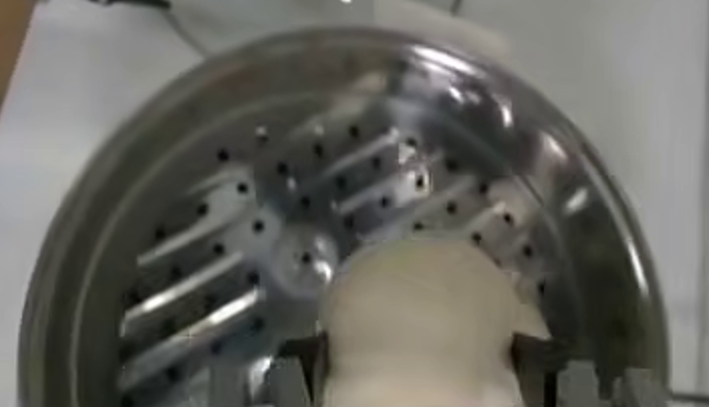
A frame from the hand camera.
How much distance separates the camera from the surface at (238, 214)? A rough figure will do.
37 cm from the camera.

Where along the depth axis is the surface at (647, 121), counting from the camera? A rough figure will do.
The surface at (647, 121) sits about 59 cm away.

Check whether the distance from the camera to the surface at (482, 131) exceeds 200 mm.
Yes.

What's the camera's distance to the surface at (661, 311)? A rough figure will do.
Roughly 32 cm.

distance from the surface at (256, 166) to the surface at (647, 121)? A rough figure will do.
That's roughly 39 cm.

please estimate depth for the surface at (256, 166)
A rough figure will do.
Close to 38 cm.

